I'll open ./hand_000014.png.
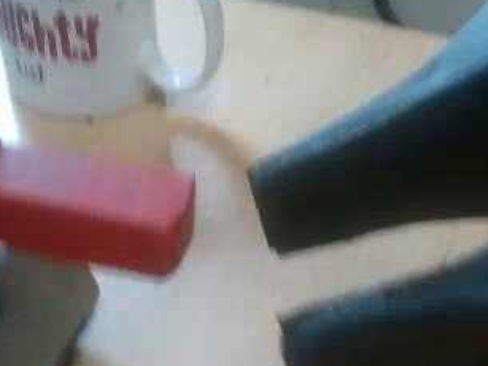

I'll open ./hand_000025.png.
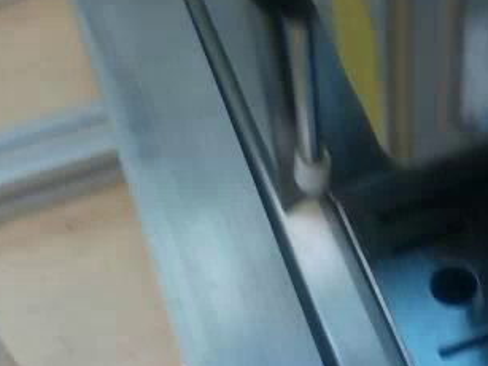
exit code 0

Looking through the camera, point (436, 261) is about 37.2 cm away.
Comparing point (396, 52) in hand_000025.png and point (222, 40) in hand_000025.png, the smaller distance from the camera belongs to point (396, 52) in hand_000025.png.
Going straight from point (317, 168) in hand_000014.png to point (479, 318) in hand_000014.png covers 6.4 cm.
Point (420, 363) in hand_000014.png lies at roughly 16.7 cm from the camera.
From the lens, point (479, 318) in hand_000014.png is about 16.2 cm away.
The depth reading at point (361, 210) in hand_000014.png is 22.1 cm.
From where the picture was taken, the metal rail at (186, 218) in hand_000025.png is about 40.4 cm away.
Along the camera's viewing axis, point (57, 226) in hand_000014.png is 21.4 cm out.
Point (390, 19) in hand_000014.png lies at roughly 132.0 cm from the camera.
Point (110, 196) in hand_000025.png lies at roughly 47.6 cm from the camera.
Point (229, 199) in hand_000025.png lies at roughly 40.5 cm from the camera.
